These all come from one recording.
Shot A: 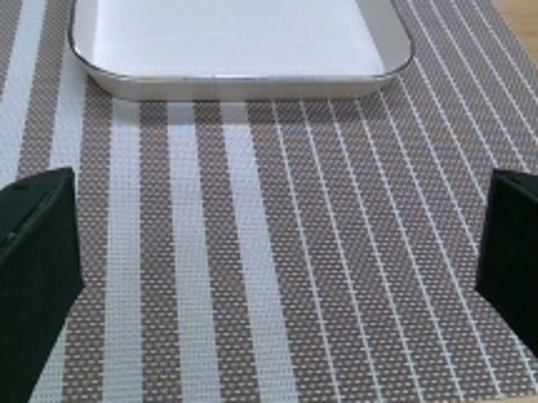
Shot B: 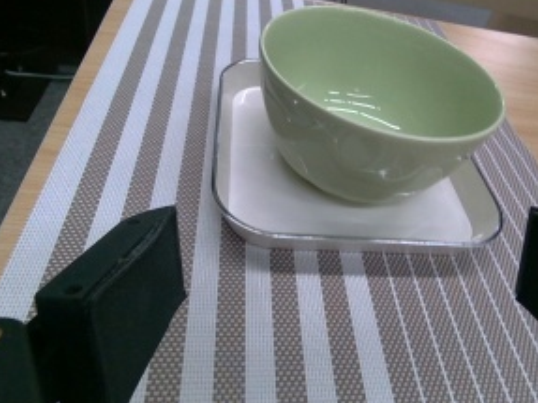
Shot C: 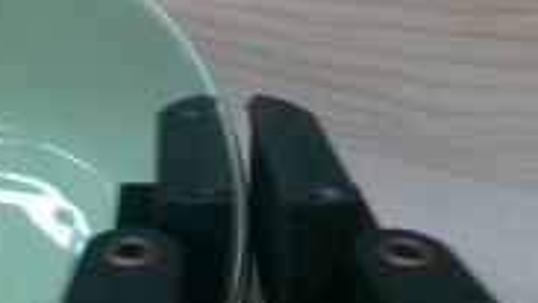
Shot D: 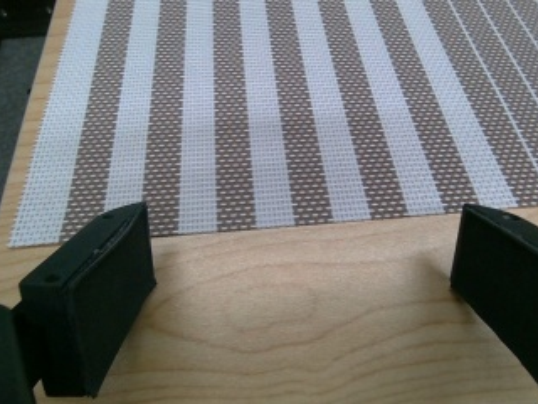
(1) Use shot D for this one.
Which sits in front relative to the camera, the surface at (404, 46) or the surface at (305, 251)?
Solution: the surface at (305, 251)
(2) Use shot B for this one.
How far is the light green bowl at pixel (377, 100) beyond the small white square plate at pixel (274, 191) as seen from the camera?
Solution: roughly 4.4 cm
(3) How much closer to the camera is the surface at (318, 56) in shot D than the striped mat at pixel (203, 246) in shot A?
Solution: 4.8 cm
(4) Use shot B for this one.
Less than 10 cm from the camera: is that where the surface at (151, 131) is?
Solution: no
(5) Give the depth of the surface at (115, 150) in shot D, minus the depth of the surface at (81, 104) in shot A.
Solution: -9.9 cm
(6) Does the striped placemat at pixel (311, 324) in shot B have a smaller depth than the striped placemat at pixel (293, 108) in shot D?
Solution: no
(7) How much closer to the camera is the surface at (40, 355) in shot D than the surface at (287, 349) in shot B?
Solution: 9.8 cm
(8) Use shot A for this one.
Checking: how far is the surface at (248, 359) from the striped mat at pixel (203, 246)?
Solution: roughly 4.2 cm
